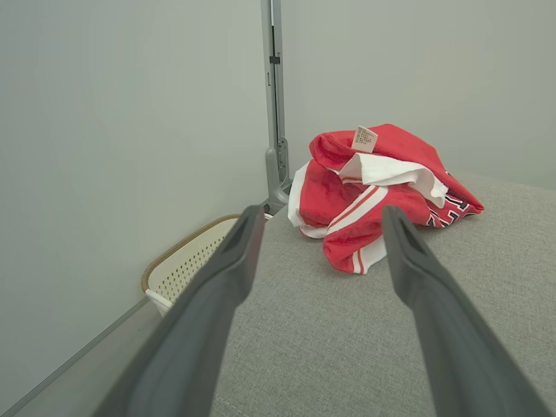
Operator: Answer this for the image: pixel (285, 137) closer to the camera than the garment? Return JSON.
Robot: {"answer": false}
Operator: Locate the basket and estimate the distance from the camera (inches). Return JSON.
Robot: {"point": [188, 262], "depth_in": 27}
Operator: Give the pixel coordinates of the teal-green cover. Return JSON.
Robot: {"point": null}
